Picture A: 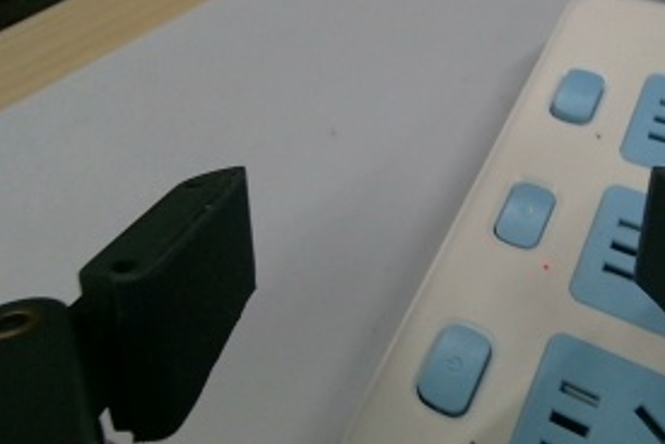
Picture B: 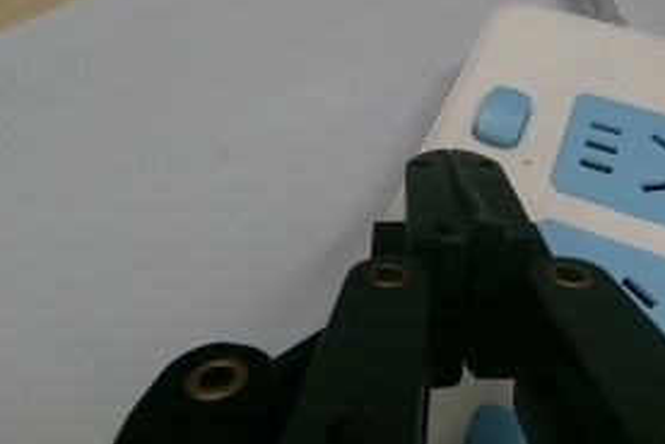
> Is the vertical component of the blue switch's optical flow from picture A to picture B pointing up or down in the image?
up
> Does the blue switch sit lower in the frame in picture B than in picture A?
no
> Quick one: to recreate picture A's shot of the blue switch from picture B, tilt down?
no
